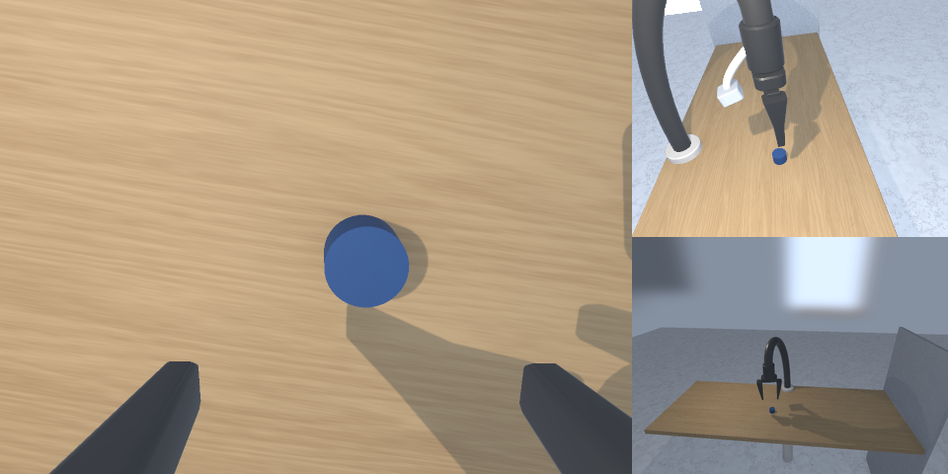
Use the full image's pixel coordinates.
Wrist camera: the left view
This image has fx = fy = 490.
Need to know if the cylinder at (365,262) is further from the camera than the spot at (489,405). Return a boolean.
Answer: false
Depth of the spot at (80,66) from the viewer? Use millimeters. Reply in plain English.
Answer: The z-distance from the camera to the spot at (80,66) is 197 millimeters.
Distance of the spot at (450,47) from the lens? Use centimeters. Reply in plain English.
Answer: From the viewpoint of this photo, the spot at (450,47) is 19.4 centimeters away.
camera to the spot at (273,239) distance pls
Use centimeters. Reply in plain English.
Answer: The camera is separated from the spot at (273,239) by 21.4 centimeters.
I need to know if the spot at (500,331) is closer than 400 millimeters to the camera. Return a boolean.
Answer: true
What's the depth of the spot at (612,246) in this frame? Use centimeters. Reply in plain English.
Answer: The camera is separated from the spot at (612,246) by 21.4 centimeters.
